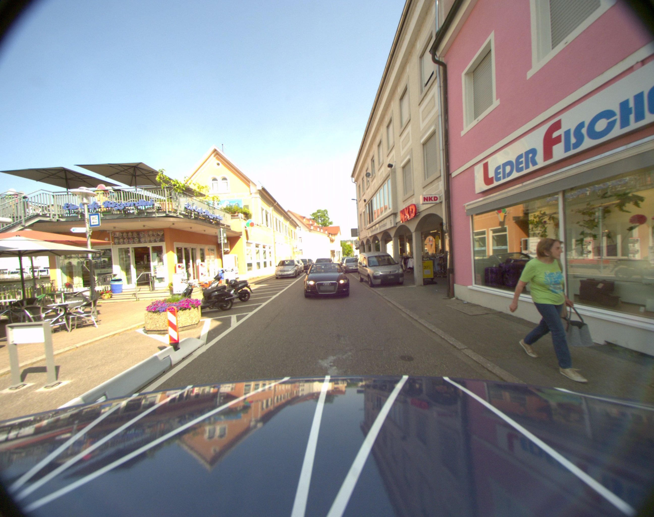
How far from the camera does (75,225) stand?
9.74m

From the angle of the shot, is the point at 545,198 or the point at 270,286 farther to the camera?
the point at 270,286

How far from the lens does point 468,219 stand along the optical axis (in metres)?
6.27

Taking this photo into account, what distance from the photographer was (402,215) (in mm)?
11217

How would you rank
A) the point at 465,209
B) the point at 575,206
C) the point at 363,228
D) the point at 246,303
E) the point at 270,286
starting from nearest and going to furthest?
the point at 575,206, the point at 465,209, the point at 246,303, the point at 270,286, the point at 363,228

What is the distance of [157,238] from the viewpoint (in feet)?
36.5

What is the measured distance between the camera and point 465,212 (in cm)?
652

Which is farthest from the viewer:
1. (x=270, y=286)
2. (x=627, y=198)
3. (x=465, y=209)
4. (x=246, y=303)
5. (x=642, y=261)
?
(x=270, y=286)

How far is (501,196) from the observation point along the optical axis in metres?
5.21

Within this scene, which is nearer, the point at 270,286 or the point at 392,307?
the point at 392,307

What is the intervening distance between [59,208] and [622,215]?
59.5 ft

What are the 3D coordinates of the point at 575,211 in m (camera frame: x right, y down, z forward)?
(5.05, -1.02, 4.69)

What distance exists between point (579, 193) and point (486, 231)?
9.42 ft

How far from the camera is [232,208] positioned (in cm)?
1706

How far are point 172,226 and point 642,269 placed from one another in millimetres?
14094

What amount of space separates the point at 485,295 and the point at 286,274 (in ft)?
48.4

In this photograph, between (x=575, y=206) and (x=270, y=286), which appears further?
(x=270, y=286)

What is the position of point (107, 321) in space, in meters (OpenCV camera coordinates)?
(-7.22, 1.96, 7.49)

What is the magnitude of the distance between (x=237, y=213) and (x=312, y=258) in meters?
43.0

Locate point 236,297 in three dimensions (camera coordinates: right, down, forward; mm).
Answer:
(-3000, 1184, 7465)

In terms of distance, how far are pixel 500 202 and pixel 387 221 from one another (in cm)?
893

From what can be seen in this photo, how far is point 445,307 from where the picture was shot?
785cm

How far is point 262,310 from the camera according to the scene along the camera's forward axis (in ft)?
25.7
